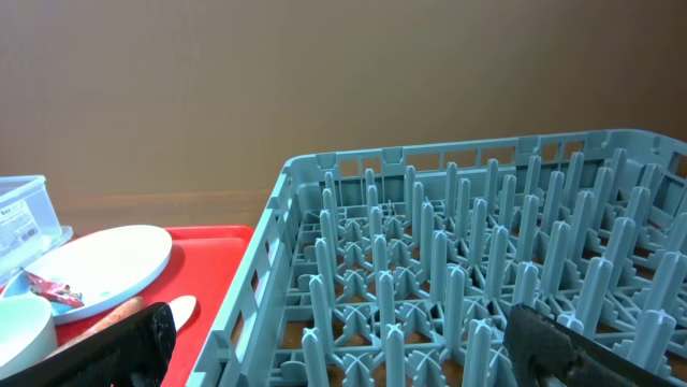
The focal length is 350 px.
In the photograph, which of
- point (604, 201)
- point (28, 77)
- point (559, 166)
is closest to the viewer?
point (604, 201)

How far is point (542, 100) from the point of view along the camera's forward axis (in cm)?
54.5

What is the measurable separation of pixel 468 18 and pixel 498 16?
0.140 feet

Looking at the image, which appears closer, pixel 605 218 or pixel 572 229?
pixel 572 229

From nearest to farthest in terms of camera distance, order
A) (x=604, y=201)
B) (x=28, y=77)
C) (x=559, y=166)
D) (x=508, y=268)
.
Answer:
(x=508, y=268)
(x=604, y=201)
(x=559, y=166)
(x=28, y=77)

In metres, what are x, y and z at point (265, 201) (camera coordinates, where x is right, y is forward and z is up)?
(-0.129, 0.605, -0.015)

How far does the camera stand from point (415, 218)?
0.410m

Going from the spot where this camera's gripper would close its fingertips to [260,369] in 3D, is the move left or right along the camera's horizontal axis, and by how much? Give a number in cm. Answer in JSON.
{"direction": "left", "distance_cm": 6.0}

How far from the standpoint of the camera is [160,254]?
0.461 meters

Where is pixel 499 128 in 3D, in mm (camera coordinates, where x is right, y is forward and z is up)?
(262, 570, 106)

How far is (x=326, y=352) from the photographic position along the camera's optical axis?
28.9cm

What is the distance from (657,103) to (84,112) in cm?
96.5

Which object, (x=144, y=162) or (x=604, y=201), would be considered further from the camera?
(x=144, y=162)

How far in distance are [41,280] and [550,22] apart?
0.763 meters

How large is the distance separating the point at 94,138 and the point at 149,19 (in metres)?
0.256

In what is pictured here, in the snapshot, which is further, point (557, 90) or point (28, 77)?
point (28, 77)

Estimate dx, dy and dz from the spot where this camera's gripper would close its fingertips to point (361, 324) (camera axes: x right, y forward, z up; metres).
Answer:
(0.019, 0.213, -0.081)

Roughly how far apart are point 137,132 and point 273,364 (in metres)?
0.542

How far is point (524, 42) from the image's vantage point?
0.515m

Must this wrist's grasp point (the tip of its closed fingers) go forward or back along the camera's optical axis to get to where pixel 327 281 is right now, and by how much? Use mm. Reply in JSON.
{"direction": "forward", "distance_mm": 229}

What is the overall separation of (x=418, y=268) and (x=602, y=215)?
0.804 ft

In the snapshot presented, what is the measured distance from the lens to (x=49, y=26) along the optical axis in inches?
22.82

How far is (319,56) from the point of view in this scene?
21.85 inches

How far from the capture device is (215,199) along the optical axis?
63.6 cm

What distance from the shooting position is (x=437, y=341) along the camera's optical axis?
0.957 ft

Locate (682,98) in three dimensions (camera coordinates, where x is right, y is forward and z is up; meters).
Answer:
(0.516, 0.521, 0.142)

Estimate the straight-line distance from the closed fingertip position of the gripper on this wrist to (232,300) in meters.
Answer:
0.165
